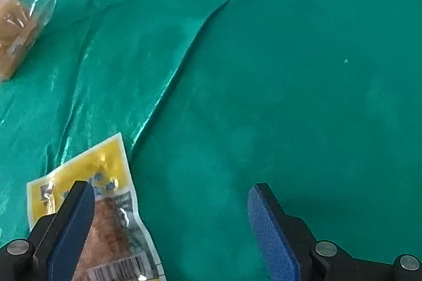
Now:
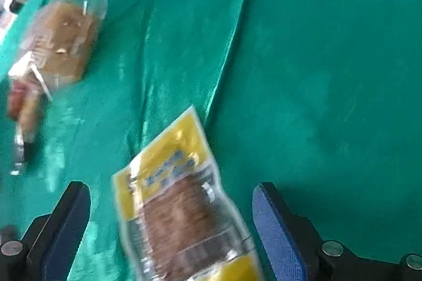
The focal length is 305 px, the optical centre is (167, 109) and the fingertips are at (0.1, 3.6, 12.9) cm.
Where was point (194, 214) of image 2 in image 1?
[109, 235]
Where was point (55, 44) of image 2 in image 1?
out of view
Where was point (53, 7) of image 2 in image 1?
[2, 0]
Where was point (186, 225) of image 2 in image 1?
[99, 245]
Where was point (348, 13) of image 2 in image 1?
[283, 81]
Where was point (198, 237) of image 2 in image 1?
[110, 257]
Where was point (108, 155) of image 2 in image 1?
[24, 162]
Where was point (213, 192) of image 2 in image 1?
[129, 217]
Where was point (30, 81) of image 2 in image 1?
out of view
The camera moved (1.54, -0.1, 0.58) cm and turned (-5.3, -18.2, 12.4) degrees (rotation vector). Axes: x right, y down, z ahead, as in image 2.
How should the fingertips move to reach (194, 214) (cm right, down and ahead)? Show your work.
Same point in image 1: (109, 235)
Lens distortion: too large to triangulate
Estimated depth ≈ 13.4 cm
Right of the camera ≈ 1.3 cm
Down from the camera ≈ 4.9 cm
From the fingertips = (right, down, depth) - fingertips = (1.3, 4.9, 13.4) - (0.1, 3.6, 12.9) = (1.2, 1.3, 0.5) cm
Between the fingers? maybe
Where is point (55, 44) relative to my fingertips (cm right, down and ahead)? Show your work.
Same point in image 1: out of view, so can't triangulate
Estimated depth ≈ 23.9 cm
Right of the camera ≈ -9.4 cm
Down from the camera ≈ -5.4 cm
From the fingertips = (right, down, depth) - fingertips = (-9.4, -5.4, 23.9) - (0.1, 3.6, 12.9) = (-9.5, -9.0, 11.0) cm
Between the fingers? no
